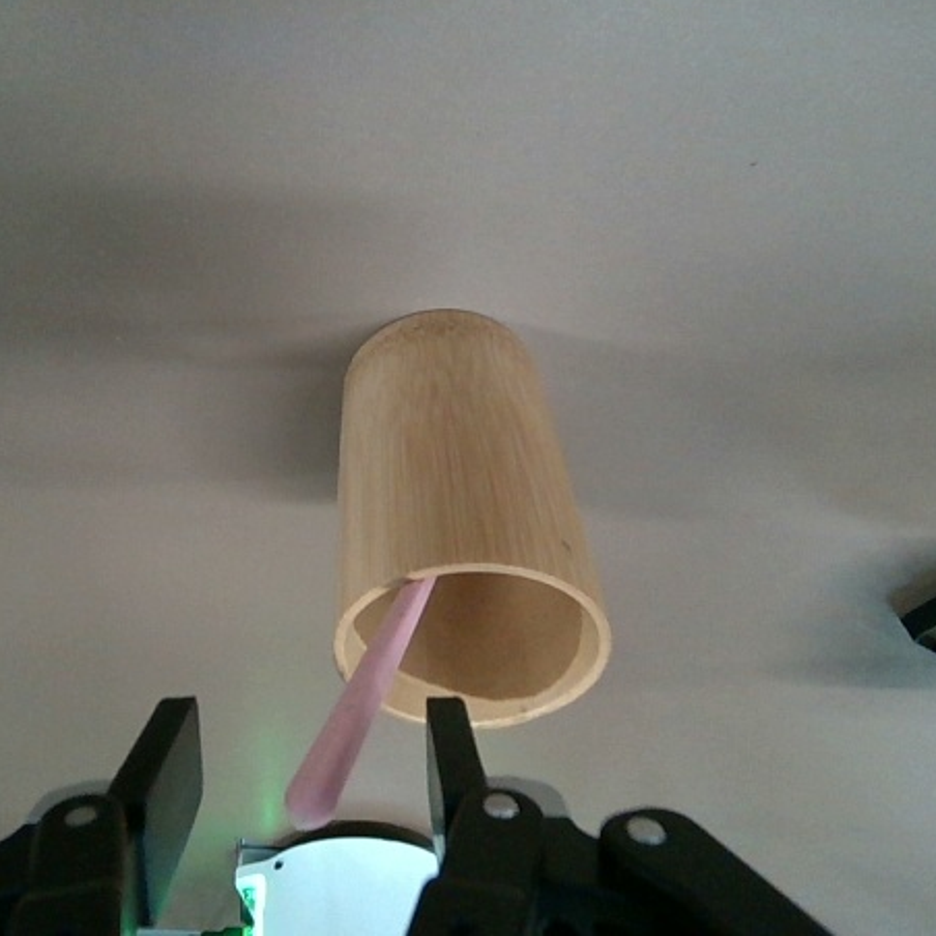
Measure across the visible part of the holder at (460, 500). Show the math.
Physical size ≈ 7.2 cm
Edge pixels: (341, 515), (581, 521)
Size in the image = √((581 − 341)² + (521 − 515)²) = 240 px
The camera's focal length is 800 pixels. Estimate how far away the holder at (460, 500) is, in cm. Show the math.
Distance from the camera = focal length × physical size ÷ size in the image = 800 × 7.2 ÷ 240 = 24.0 cm
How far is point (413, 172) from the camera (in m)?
0.264
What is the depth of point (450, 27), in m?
0.235
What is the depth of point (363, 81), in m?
0.245
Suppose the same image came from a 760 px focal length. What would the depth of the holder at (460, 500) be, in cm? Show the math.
Distance from the camera = focal length × physical size ÷ size in the image = 760 × 7.2 ÷ 240 = 22.8 cm
